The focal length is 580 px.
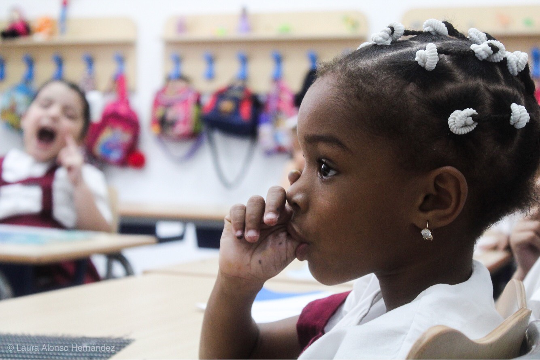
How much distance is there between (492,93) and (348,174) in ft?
0.59

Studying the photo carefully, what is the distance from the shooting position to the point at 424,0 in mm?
3967

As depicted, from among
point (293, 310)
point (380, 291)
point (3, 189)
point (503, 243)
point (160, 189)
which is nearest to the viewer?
point (380, 291)

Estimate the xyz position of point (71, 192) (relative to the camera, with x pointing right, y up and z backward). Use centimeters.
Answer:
(-86, -5, -250)

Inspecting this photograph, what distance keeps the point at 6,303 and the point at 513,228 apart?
107 centimetres

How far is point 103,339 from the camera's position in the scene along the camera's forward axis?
869 millimetres

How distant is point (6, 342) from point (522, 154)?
74cm

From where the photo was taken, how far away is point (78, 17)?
15.2ft

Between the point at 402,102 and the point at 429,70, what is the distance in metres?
0.04

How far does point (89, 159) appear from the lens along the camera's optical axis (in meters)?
4.39

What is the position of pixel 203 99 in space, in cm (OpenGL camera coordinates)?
(-50, 60, -435)

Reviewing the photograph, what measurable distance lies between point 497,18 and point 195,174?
7.78 feet

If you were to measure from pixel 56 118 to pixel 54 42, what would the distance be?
6.88 ft

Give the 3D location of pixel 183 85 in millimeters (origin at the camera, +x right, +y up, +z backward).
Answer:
(-627, 686, -4227)

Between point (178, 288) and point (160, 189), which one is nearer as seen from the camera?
point (178, 288)

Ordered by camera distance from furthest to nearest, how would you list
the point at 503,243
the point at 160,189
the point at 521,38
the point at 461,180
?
the point at 160,189 → the point at 521,38 → the point at 503,243 → the point at 461,180

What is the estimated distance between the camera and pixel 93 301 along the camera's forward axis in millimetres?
1127

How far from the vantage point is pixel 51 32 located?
4602mm

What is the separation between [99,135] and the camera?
4293 mm

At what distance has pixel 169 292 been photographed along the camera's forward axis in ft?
3.99

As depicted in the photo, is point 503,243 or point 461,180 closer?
point 461,180

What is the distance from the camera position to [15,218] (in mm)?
2369

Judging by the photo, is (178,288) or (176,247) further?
(176,247)
